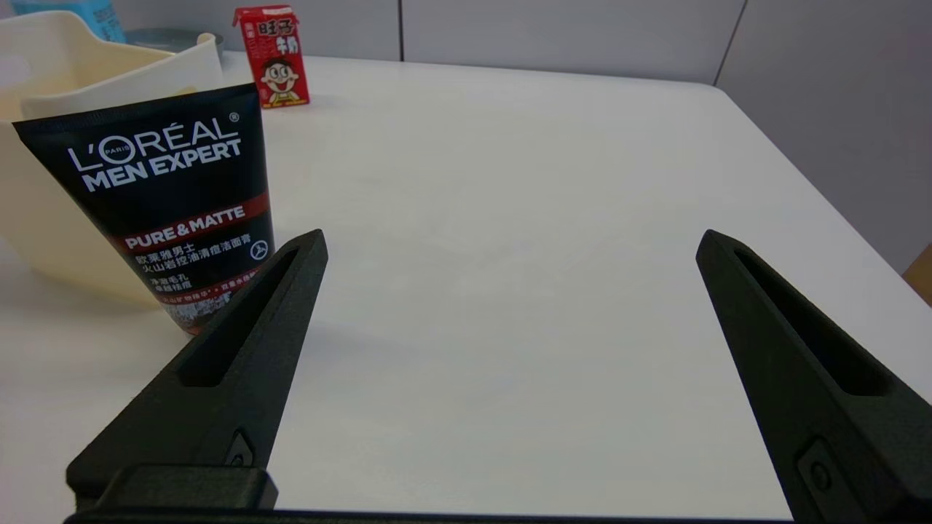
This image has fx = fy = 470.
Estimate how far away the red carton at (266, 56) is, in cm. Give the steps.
Real span: about 5.6 cm
Opposite edges: (248, 59), (300, 51)
Span in the image = sqrt((300 - 248)^2 + (59 - 51)^2) = 53 px
Distance = focal length * real span / span in the image = 470 * 5.6 / 53 = 49.7 cm
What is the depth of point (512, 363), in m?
0.28
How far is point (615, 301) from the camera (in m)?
0.33
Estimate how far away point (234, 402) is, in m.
0.08
